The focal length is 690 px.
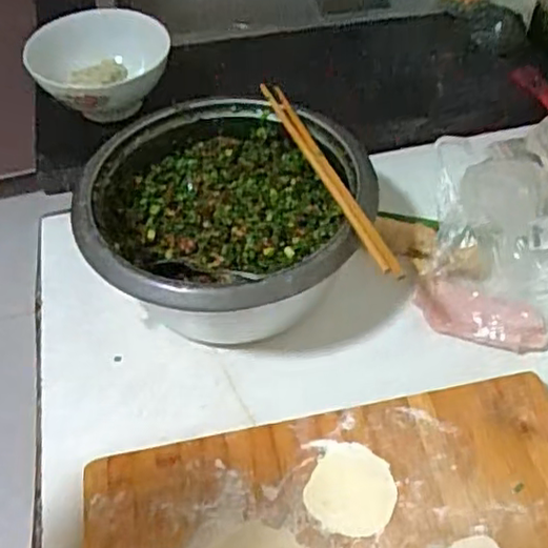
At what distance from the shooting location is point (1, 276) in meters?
1.683

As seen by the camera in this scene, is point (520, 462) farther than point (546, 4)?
No

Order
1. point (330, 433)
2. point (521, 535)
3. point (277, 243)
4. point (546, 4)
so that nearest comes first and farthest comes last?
point (521, 535)
point (330, 433)
point (277, 243)
point (546, 4)

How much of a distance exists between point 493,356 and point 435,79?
18.64 inches

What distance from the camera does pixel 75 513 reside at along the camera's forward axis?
543 mm

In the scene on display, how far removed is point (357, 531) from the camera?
49.3cm

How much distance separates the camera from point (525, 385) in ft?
1.821

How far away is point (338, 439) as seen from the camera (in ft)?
1.777

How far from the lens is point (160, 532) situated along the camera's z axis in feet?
1.649

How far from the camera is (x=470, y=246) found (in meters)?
0.648

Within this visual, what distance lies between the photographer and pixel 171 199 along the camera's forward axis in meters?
0.671

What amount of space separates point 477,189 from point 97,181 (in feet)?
1.131

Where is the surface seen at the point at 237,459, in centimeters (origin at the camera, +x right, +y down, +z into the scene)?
(-2.8, 14.4, 53.6)

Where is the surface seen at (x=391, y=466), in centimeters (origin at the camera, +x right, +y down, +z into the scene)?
(9.0, 14.7, 52.4)

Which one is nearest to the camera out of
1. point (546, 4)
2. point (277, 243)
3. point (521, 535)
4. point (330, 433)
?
point (521, 535)

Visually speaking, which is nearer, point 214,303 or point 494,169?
point 214,303

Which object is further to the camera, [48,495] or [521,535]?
[48,495]

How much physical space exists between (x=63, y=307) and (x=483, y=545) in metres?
0.439

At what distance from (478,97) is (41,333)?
0.628 m

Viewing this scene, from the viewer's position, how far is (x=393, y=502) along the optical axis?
505mm

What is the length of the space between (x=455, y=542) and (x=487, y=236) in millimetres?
292

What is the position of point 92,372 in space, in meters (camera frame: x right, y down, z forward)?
(-0.167, 0.091, 0.638)

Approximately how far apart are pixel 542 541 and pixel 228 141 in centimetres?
45.2
